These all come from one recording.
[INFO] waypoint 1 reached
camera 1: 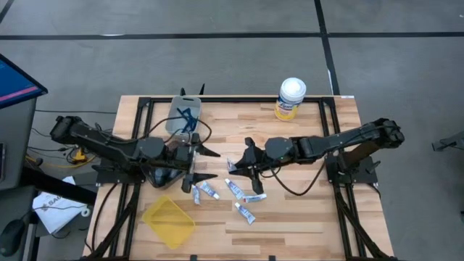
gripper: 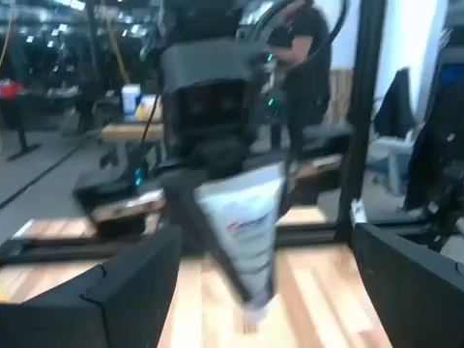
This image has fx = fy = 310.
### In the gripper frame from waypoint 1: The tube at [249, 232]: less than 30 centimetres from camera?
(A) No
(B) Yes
B

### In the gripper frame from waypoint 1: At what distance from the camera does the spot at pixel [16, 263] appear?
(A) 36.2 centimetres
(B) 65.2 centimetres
B

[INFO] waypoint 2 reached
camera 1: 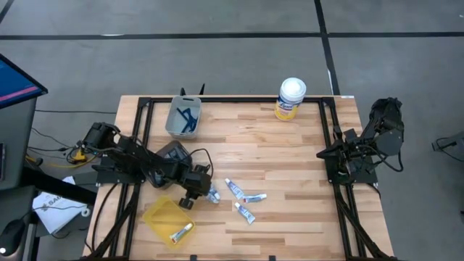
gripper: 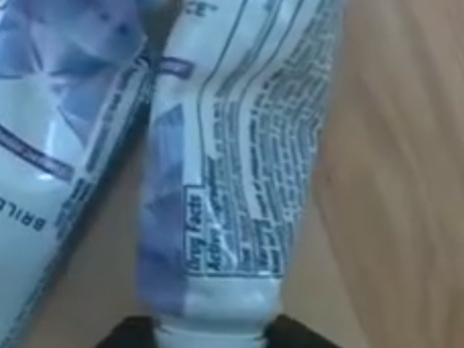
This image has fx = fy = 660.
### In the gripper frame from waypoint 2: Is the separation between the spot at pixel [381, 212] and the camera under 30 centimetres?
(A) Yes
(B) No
A

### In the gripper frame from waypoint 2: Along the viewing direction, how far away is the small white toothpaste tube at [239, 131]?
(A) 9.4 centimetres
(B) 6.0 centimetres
A

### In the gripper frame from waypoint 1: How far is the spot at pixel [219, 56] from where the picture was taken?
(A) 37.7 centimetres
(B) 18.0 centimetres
B

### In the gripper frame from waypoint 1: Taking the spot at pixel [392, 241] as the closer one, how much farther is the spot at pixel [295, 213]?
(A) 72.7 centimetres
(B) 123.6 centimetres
A

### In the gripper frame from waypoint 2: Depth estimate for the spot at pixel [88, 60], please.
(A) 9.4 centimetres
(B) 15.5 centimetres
A

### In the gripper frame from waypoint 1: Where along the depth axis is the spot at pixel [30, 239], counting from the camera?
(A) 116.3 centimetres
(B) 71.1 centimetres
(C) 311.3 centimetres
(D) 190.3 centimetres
B

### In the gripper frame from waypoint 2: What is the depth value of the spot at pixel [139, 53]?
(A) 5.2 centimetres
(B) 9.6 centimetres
B

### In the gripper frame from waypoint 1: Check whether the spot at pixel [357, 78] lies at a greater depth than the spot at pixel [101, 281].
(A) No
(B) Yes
B

